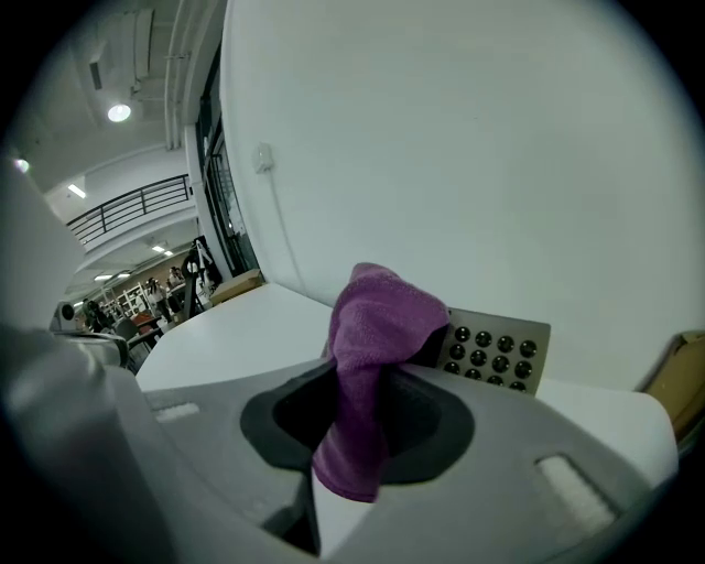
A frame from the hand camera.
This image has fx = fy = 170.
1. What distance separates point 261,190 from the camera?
About 22.9 in
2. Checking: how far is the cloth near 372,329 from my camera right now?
About 3.7 in
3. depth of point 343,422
About 3.5 in
